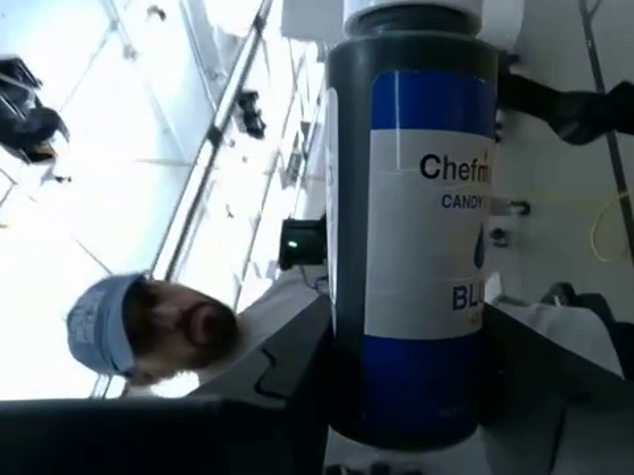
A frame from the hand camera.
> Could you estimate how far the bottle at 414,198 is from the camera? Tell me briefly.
In this image, the depth of the bottle at 414,198 is roughly 0.077 m.
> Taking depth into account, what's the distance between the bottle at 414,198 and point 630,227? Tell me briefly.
The estimated distance from point 630,227 to the bottle at 414,198 is 2.450 m.
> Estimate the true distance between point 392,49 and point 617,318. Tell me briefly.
Going straight from point 392,49 to point 617,318 covers 2.444 m.
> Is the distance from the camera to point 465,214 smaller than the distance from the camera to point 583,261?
yes
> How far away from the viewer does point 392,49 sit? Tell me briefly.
The estimated depth of point 392,49 from the camera is 0.076 m.
